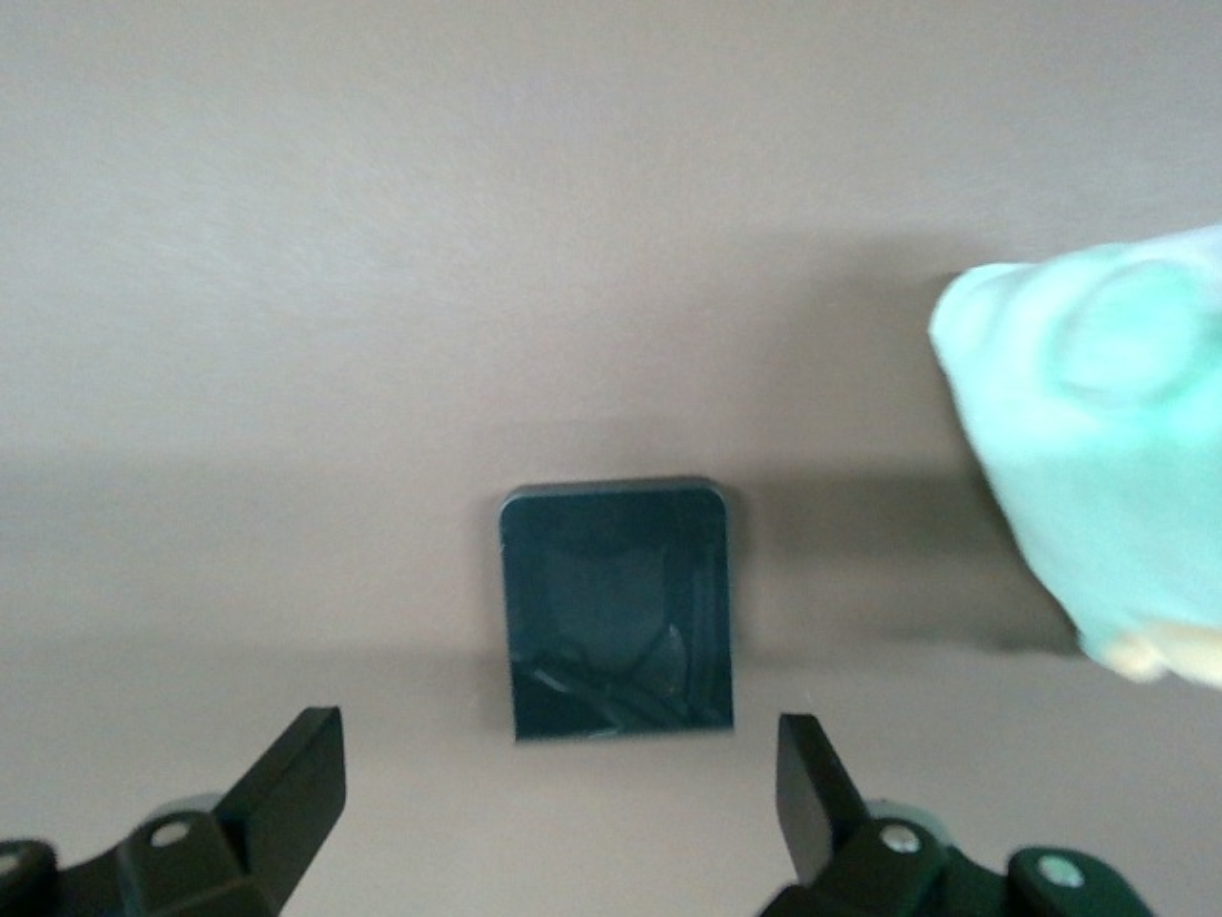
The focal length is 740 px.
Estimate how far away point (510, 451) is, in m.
0.24
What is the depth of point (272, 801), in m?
0.12
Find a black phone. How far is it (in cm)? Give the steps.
Pixel: (619, 606)
Edge pixels: (611, 481), (624, 737)
Apparent size = sqrt((624 - 611)^2 + (737 - 481)^2) = 256 px
True size ≈ 8.5 cm
Depth = focal length * true size / apparent size = 740 * 8.5 / 256 = 24.6 cm
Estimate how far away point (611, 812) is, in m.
0.26
